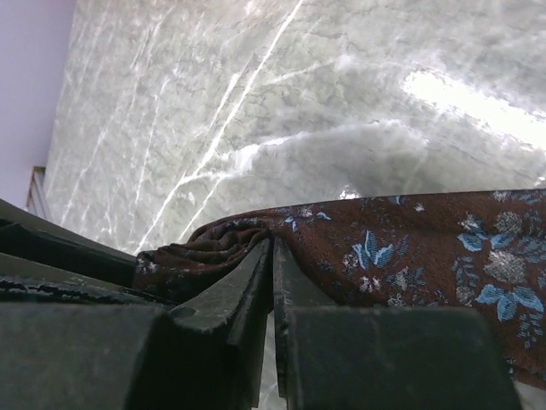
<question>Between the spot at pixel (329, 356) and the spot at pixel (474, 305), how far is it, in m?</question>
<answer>0.072 m</answer>
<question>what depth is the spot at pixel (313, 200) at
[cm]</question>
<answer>14.6 cm</answer>
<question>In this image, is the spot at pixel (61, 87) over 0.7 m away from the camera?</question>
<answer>No</answer>
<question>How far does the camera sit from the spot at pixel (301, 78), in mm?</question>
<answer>153 mm</answer>
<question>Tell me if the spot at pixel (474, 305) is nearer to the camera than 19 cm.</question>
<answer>Yes</answer>
